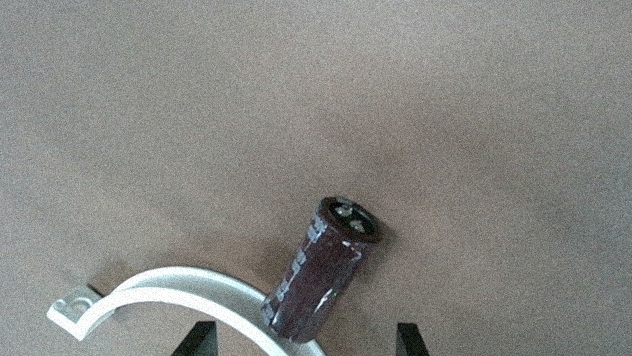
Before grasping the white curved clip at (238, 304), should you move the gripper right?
No
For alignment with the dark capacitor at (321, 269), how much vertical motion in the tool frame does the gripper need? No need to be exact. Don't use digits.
Three centimetres up
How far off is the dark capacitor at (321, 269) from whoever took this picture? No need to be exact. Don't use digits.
Seventeen centimetres
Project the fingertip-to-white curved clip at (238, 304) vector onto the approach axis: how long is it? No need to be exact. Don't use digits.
Three centimetres
